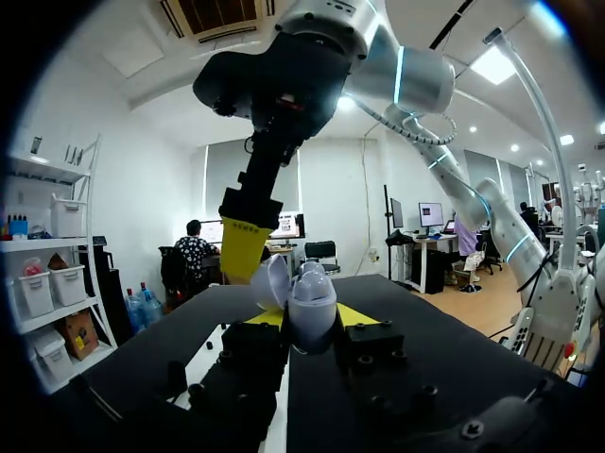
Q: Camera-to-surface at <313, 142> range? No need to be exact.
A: 10 ft.
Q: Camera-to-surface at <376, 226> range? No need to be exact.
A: 10 ft.
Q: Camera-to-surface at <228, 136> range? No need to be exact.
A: 9 ft.
